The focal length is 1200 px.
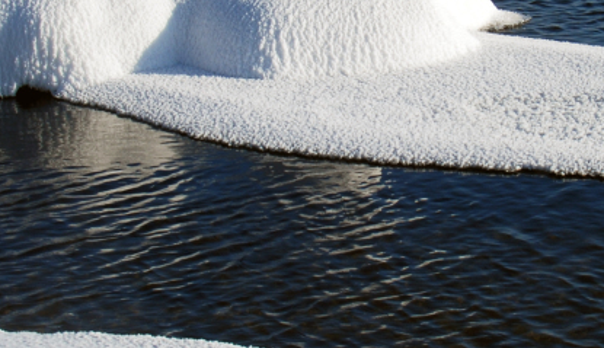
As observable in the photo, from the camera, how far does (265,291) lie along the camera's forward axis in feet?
23.5

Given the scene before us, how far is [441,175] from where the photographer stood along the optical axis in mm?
8699

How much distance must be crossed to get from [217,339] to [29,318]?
112 centimetres

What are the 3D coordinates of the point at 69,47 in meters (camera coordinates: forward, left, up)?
(10.63, 2.03, 1.11)

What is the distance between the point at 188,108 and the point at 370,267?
9.99ft

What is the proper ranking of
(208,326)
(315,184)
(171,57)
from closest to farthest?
(208,326)
(315,184)
(171,57)

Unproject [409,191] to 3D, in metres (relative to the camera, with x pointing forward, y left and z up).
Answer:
(8.46, -0.76, -0.12)

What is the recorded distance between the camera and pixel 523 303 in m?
6.87

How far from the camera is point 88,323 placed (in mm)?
6830

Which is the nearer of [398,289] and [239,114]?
[398,289]

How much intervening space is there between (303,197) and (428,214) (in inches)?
36.6

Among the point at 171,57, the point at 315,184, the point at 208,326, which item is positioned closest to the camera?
the point at 208,326

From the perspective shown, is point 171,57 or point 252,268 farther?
point 171,57

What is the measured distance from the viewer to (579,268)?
7.26 meters

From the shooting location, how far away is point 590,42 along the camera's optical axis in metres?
11.7

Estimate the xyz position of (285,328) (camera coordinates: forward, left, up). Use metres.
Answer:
(6.72, 0.08, -0.85)

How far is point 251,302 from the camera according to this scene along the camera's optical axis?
277 inches

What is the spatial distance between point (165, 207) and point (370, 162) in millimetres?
1564

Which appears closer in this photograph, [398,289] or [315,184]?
[398,289]

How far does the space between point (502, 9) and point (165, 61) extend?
413 cm

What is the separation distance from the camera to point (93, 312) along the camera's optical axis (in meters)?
6.96

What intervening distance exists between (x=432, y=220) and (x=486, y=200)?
1.62 feet

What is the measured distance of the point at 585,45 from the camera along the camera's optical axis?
439 inches
